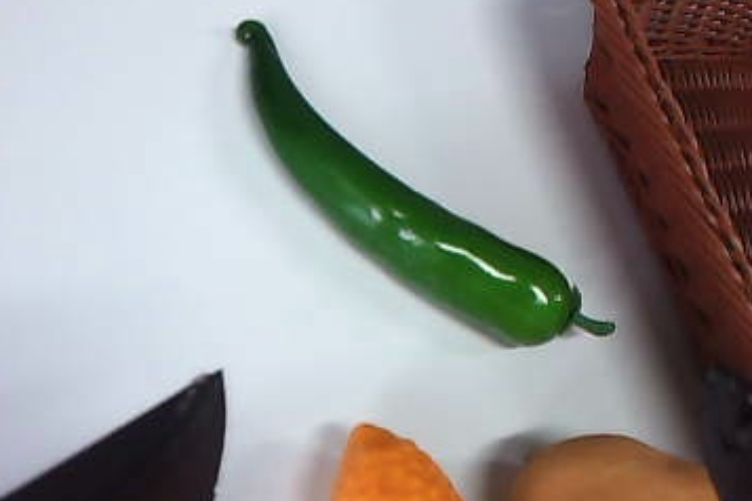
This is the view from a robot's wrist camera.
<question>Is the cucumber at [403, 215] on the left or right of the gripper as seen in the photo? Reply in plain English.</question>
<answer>Left, judging by the image.</answer>
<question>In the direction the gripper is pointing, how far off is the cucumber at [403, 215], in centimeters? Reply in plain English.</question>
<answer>About 18.8 cm.</answer>
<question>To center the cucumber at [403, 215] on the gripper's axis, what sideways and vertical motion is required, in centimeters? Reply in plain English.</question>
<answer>You'd move 2.1 cm to the left and 4.4 cm down.</answer>
